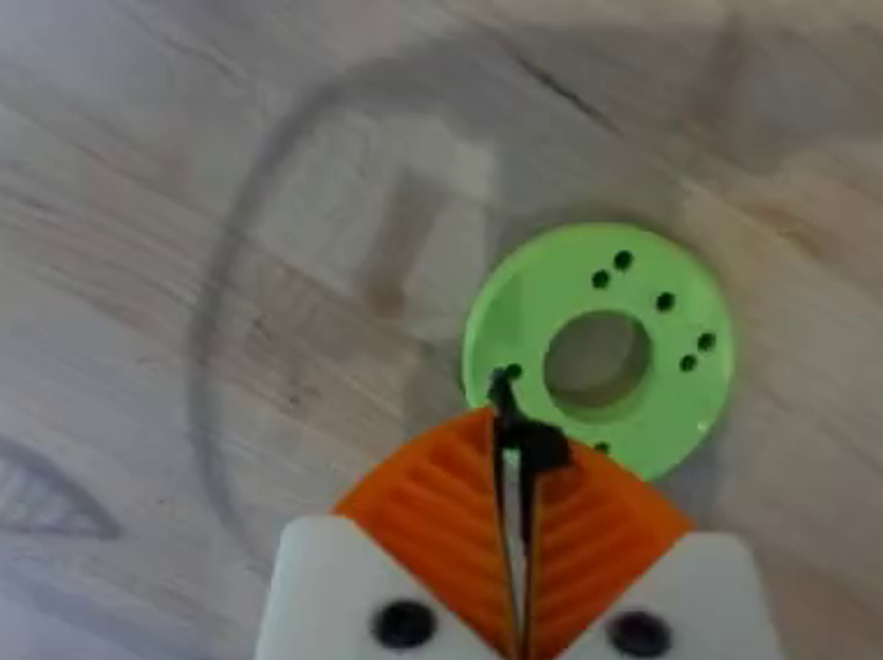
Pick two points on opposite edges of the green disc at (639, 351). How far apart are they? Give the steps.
True size ~ 8.8 cm
Edge pixels: (484, 285), (729, 390)
Size in pixels = sqrt((729 - 484)**2 + (390 - 285)**2) = 267 px
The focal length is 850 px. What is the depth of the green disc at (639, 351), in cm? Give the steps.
Distance from the camera = focal length * true size / size in pixels = 850 * 8.8 / 267 = 28.0 cm
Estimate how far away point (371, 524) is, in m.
0.171
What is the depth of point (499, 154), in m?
0.269
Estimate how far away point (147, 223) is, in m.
0.269
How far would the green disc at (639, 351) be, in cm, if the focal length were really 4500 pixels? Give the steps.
Distance from the camera = focal length * true size / size in pixels = 4500 * 8.8 / 267 = 148.3 cm
